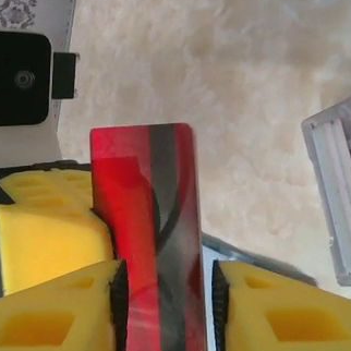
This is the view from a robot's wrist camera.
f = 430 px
What's the forward offset of the dark swirl at x=169, y=224 from the fingertips along the tool axis? Answer: About 1.2 cm.
